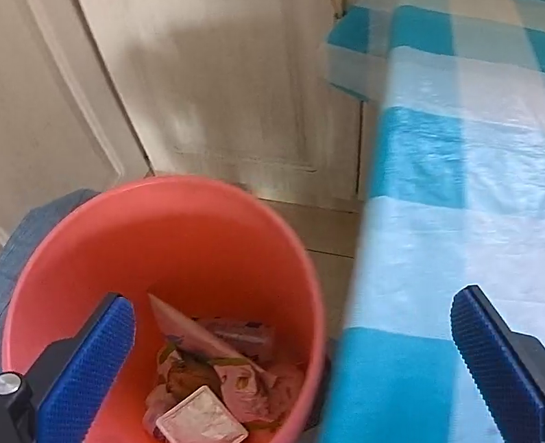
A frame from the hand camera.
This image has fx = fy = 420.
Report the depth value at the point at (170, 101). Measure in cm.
65.7
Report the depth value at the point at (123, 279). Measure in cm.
34.4
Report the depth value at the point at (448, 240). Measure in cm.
15.5
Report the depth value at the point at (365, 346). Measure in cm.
13.7
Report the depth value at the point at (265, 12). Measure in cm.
46.9
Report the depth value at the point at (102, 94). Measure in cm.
64.8
